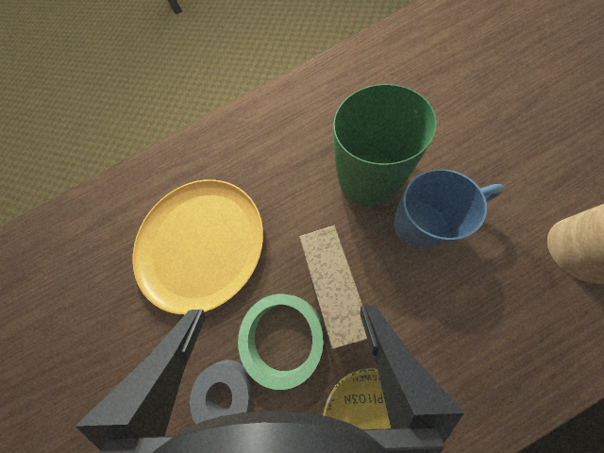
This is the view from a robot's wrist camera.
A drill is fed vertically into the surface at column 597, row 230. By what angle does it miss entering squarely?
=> 89°.
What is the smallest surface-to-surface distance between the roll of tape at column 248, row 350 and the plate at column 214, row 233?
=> 2.9 cm.
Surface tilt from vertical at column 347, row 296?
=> 90°.
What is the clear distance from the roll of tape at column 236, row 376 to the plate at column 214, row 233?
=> 6.2 cm.
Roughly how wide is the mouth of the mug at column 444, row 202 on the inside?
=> 7.5 cm.
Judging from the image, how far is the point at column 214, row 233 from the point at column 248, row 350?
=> 16.7 cm.
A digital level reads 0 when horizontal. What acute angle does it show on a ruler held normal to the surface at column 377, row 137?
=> 5°.
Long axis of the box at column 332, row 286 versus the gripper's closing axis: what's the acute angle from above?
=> 76°.
